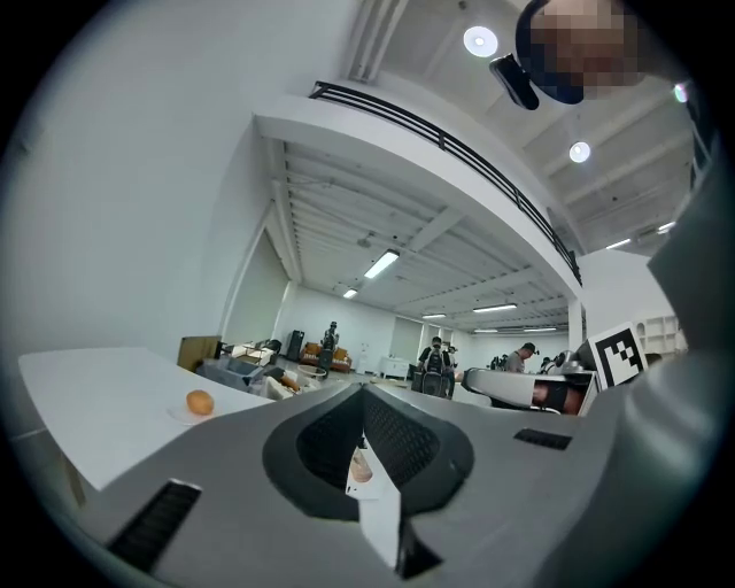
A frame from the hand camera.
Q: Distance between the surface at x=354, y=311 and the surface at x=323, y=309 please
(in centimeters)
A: 112.5 centimeters
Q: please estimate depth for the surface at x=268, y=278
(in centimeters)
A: 325.0 centimeters
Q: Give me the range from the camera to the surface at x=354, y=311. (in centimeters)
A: 630.5 centimeters
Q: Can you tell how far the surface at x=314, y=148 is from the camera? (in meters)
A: 1.351 meters
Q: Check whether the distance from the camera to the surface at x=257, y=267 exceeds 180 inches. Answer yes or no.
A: No
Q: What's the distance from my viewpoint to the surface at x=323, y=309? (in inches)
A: 237.1 inches
